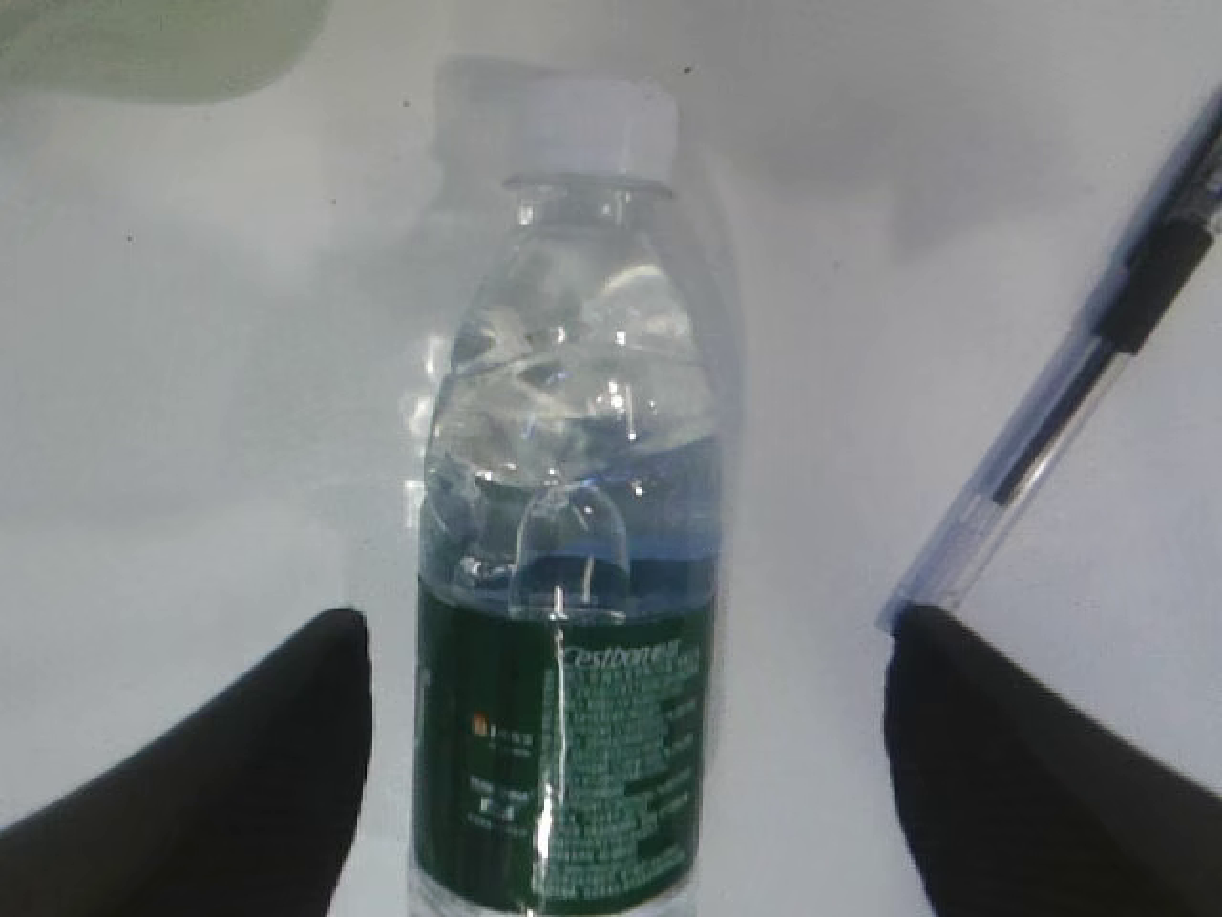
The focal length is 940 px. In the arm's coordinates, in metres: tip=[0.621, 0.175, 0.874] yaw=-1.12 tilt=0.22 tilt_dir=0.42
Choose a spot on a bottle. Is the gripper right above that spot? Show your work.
Bottle: pixel (569, 575)
Spot straight below the gripper: (624, 572)
Error right in the picture ≈ -0.010 m
Error up in the picture ≈ 0.000 m
Picture right, in the arm's axes = (cos(yaw), sin(yaw)) = (cos(-1.12), sin(-1.12)) = (0.436, -0.900)
Picture up, in the arm's axes = (-sin(yaw), cos(yaw)) = (0.900, 0.436)
Move = error right × picture right + error up × picture up = -0.010 × (0.436, -0.900) + 0.000 × (0.900, 0.436) = (-0.004, 0.009) m
New position = tip + move = (0.621, 0.175) + (-0.004, 0.009) = (0.617, 0.184) m
Length of the move = √((-0.004)² + 0.009²) = 0.010 m
Lined up (within 0.02 m)? 0.010 < 0.02, so yes
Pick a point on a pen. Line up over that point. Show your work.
Pen: pixel (1070, 402)
Spot straight below the gripper: (624, 572)
Error right in the picture ≈ 0.102 m
Error up in the picture ≈ 0.024 m
Picture right, in the arm's axes = (cos(yaw), sin(yaw)) = (cos(-1.12), sin(-1.12)) = (0.436, -0.900)
Picture up, in the arm's axes = (-sin(yaw), cos(yaw)) = (0.900, 0.436)
Move = error right × picture right + error up × picture up = 0.102 × (0.436, -0.900) + 0.024 × (0.900, 0.436) = (0.066, -0.081) m
New position = tip + move = (0.621, 0.175) + (0.066, -0.081) = (0.687, 0.094) m
Length of the move = √(0.066² + (-0.081)²) = 0.104 m
Lined up before the move (within 0.02 m)? 0.104 ≥ 0.02, so no
